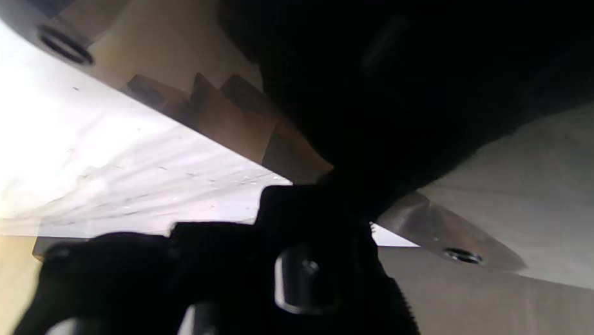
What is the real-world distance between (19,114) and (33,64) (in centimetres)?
5.2

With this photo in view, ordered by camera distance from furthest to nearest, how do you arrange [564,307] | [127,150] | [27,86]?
[564,307] → [127,150] → [27,86]

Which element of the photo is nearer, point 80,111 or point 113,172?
point 80,111

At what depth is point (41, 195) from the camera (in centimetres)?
30.9

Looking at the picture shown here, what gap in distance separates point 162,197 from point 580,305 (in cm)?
50.7

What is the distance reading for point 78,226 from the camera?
1.504 feet

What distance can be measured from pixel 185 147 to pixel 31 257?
1.827ft

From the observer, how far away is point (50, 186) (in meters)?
0.279

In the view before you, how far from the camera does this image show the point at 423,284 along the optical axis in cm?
47.2

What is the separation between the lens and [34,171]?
0.240 meters

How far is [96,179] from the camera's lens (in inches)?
9.97

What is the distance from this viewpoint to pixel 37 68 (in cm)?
12.7

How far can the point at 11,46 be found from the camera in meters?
0.116

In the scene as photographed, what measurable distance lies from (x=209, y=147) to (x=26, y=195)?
0.766 ft

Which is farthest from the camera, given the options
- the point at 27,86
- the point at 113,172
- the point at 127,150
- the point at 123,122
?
the point at 113,172

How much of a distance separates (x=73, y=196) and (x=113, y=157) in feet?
0.440

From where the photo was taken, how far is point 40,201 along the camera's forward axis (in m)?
0.326

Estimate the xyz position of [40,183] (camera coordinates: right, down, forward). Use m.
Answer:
(-0.207, 0.013, 0.272)

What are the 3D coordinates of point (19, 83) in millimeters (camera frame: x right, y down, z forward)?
(-112, -34, 137)

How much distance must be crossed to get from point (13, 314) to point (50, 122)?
0.538 meters

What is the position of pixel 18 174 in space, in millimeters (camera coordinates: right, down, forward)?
(-206, 5, 249)

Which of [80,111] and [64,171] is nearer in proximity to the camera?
[80,111]

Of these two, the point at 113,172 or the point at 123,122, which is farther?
the point at 113,172
